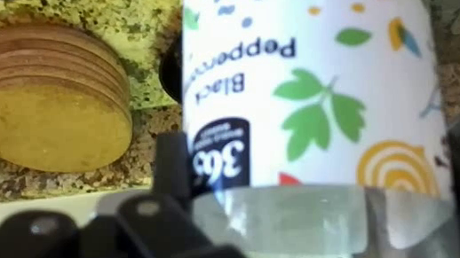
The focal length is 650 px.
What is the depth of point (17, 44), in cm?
67.5
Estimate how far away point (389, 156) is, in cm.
13.0
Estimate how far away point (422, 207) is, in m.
0.131
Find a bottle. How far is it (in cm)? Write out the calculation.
Position in the image: (309, 60)
Opposite edges: (182, 103), (435, 70)
Size in pixels = √((435 - 182)² + (103 - 70)²) = 255 px
Real size ≈ 5.8 cm
Depth = focal length · real size / size in pixels = 650 · 5.8 / 255 = 14.8 cm
